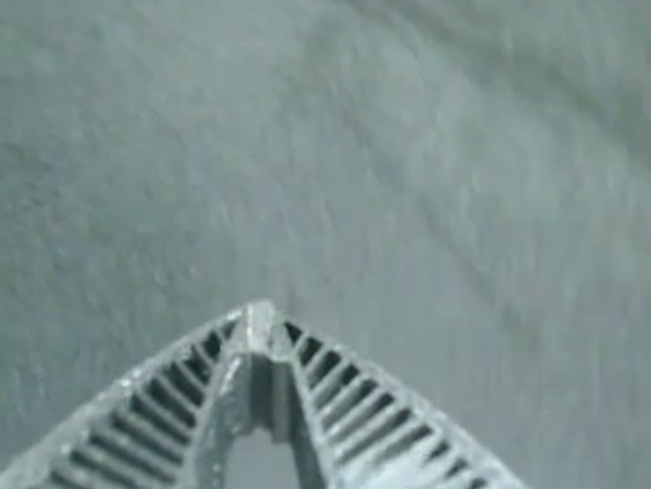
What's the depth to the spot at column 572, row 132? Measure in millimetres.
The depth is 184 millimetres.
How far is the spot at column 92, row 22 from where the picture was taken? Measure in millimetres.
The camera is 184 millimetres from the spot at column 92, row 22.
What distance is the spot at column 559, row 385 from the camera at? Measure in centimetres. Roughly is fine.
It's roughly 17 centimetres from the lens.
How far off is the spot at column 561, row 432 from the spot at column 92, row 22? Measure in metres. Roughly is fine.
I get 0.13 metres.
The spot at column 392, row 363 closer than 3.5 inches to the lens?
no
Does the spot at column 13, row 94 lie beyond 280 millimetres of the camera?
no
